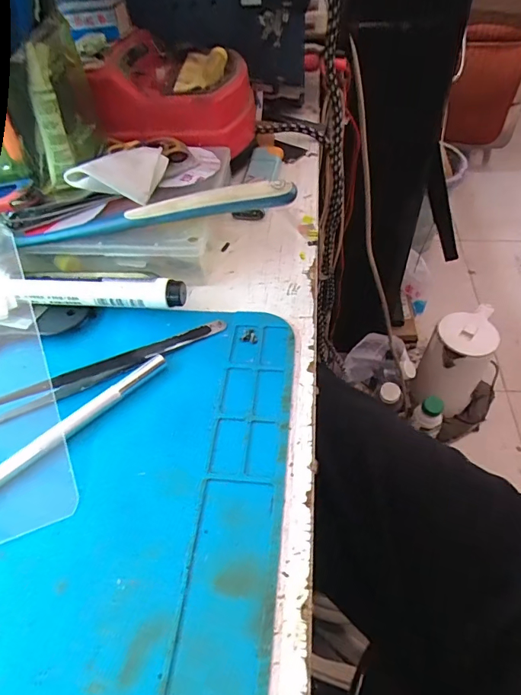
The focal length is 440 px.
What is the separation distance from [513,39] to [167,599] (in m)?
2.162

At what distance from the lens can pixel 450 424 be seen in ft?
3.485

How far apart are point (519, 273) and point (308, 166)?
4.580 ft

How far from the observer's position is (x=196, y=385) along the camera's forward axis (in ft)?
0.681

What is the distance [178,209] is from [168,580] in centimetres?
17.9

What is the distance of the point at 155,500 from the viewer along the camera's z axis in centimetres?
17.4

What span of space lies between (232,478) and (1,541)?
0.299 ft

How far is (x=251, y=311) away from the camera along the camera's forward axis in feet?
0.772

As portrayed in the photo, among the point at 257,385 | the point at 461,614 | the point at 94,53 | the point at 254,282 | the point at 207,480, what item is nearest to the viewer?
the point at 207,480

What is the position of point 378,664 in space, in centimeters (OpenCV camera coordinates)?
(10.0, 26.9, 36.9)

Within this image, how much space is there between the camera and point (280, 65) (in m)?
0.341

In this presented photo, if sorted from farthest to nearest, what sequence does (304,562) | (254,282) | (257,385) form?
1. (254,282)
2. (257,385)
3. (304,562)

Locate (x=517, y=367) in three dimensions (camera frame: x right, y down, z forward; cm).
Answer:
(68.9, 5.4, 116.8)

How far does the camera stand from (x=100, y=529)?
0.168 metres

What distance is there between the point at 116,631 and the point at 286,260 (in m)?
0.197

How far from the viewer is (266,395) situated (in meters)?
0.201

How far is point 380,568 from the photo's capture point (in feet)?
1.304

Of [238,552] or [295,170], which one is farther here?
[295,170]

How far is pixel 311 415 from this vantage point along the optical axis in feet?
0.639

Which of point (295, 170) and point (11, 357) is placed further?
point (295, 170)

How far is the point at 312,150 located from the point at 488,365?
3.115 feet

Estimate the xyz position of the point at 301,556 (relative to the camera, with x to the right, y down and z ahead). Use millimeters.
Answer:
(15, 76, 159)
